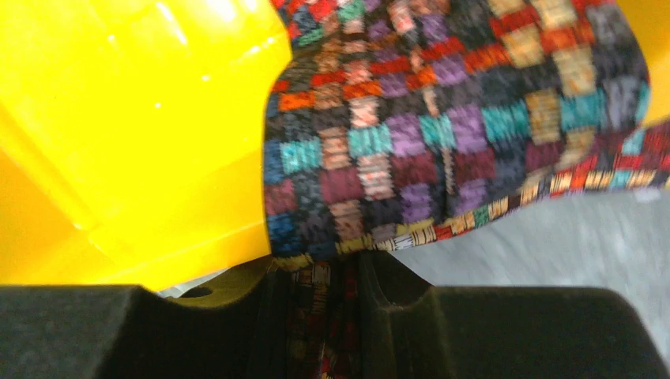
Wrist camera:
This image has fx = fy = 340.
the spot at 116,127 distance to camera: 14.6 cm
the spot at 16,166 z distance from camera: 15.5 cm
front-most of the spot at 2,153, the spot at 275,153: the spot at 275,153
